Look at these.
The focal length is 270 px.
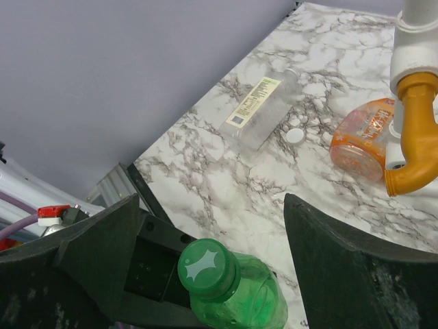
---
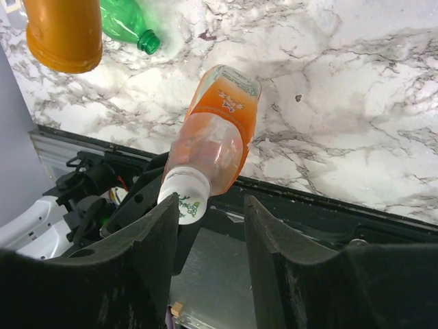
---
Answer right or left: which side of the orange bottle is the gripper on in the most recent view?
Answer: right
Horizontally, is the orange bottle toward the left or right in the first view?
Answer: right
